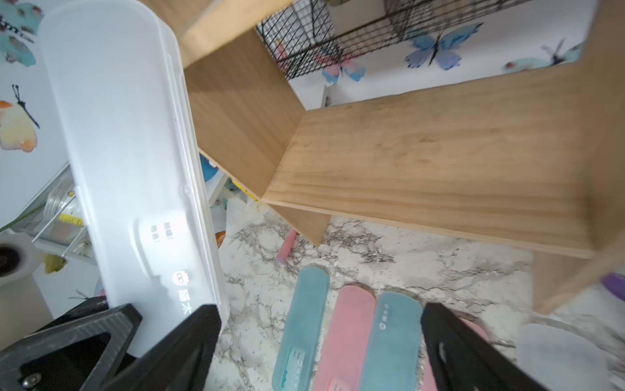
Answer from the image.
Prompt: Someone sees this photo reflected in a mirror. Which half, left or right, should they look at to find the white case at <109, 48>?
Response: right

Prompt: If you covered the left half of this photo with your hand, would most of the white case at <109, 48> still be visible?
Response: no

